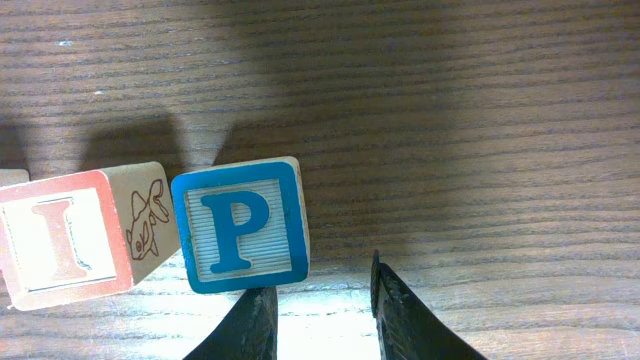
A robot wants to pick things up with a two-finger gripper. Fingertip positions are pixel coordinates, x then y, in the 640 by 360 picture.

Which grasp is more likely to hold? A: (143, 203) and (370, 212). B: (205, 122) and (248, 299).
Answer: B

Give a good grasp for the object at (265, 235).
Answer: [[248, 89], [269, 319]]

